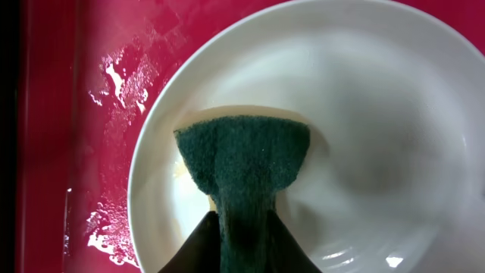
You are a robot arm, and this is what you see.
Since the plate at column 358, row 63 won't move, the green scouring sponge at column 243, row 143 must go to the right in the image to meet it.
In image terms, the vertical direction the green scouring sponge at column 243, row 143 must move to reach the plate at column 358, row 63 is up.
